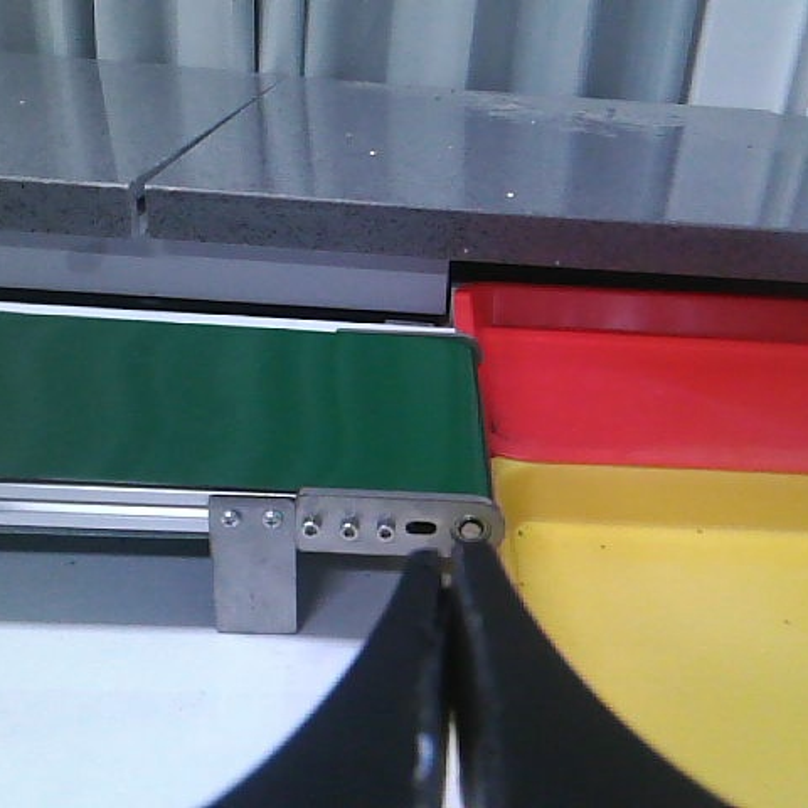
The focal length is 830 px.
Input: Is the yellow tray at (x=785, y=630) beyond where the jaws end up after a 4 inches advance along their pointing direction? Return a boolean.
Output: True
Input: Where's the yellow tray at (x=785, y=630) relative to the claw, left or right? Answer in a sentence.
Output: Aligning the TCP with the yellow tray at (x=785, y=630) requires a shift to the right.
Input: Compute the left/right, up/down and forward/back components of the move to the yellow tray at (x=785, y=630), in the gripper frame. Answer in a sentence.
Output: In the tool frame, the offset from the fingertips to the yellow tray at (x=785, y=630) is 5.6 inches right, 6.2 inches down and 8.2 inches forward.
